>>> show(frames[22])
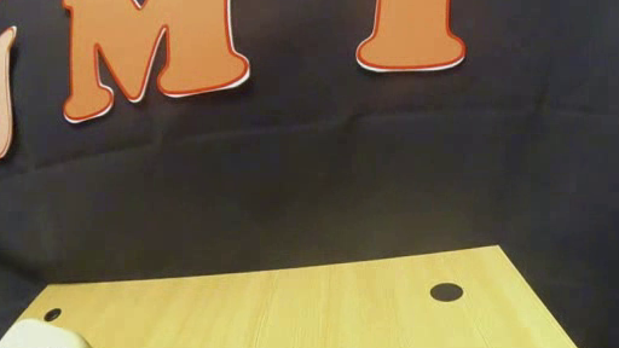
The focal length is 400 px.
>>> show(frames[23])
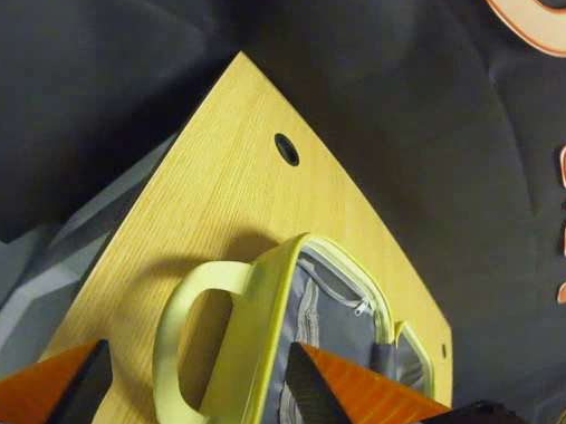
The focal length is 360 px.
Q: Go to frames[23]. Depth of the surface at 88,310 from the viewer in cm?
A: 18.0cm.
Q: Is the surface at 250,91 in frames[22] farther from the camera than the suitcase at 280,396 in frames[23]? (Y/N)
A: Y.
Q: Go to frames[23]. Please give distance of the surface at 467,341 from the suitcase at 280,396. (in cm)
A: 124.6cm.
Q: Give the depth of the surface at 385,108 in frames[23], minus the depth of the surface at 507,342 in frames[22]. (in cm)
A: 14.4cm.
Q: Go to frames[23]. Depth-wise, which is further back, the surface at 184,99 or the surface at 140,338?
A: The surface at 184,99.
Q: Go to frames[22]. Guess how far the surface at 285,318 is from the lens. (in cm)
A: 56.2cm.
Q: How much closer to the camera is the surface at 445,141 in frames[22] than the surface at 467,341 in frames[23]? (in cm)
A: 56.7cm.
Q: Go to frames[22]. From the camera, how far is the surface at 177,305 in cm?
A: 64.9cm.
